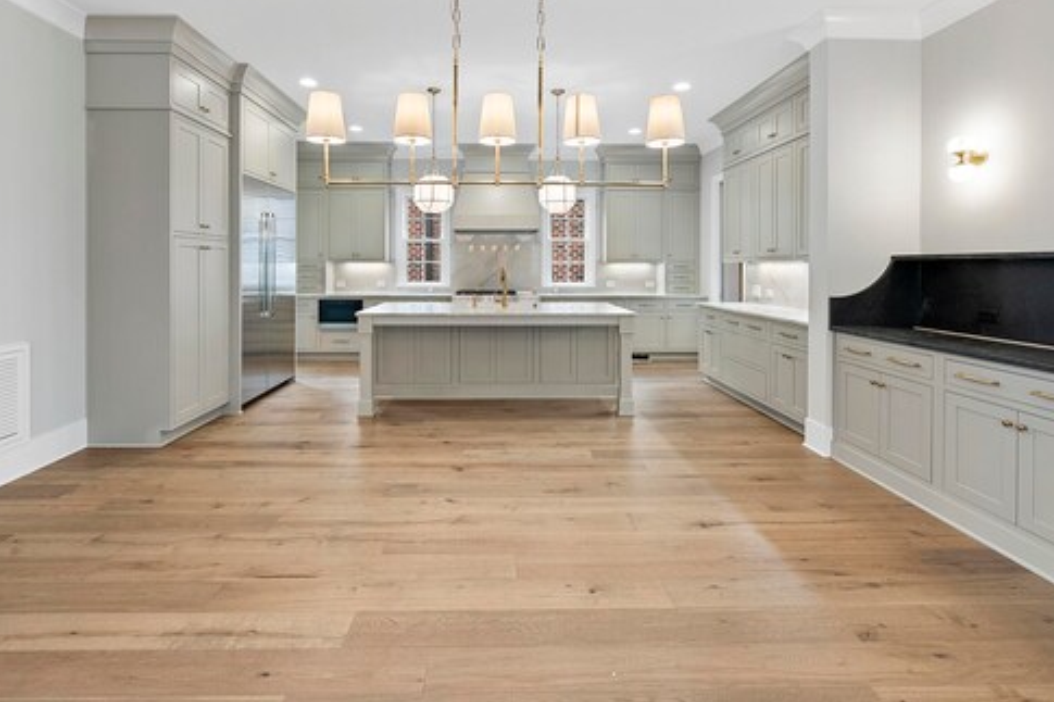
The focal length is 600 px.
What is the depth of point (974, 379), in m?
2.760
